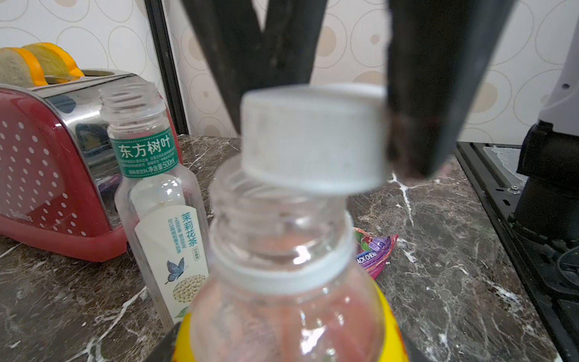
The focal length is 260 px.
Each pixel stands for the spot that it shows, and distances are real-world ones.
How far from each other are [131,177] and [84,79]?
0.23 metres

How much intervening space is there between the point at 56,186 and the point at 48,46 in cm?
17.9

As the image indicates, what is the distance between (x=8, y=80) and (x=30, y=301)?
9.93 inches

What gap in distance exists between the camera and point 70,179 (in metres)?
0.28

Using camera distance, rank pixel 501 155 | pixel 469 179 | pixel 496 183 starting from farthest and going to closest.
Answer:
pixel 501 155
pixel 469 179
pixel 496 183

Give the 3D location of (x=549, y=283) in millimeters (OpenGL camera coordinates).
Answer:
(261, -97, -270)

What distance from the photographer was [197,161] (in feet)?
1.92

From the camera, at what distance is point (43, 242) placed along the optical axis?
1.078 ft

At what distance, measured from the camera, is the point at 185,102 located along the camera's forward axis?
0.78m

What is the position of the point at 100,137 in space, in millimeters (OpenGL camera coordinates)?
(-213, 46, -294)

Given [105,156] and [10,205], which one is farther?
[10,205]

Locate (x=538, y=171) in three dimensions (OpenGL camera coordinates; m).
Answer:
(0.271, 0.009, -0.293)

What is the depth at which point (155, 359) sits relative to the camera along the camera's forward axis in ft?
0.24

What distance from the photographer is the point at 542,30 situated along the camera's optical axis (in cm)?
51.4

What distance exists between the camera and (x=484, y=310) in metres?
0.26

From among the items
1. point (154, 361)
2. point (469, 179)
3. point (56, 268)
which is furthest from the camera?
point (469, 179)

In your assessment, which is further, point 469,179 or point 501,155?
point 501,155

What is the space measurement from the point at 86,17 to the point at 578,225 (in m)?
0.86

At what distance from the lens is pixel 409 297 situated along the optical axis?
0.27 m

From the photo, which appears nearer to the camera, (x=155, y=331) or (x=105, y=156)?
(x=155, y=331)

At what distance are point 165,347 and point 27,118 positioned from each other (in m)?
0.31

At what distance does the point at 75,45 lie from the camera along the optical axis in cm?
52.8

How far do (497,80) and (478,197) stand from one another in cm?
29.9
